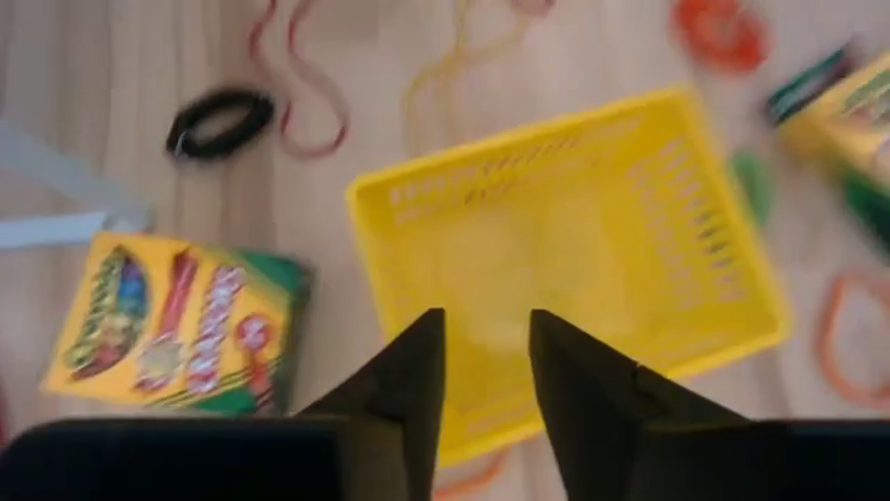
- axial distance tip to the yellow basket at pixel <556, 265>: 0.12 m
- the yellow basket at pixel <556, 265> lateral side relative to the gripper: right
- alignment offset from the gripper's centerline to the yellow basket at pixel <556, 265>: 0.05 m to the right and 0.03 m down
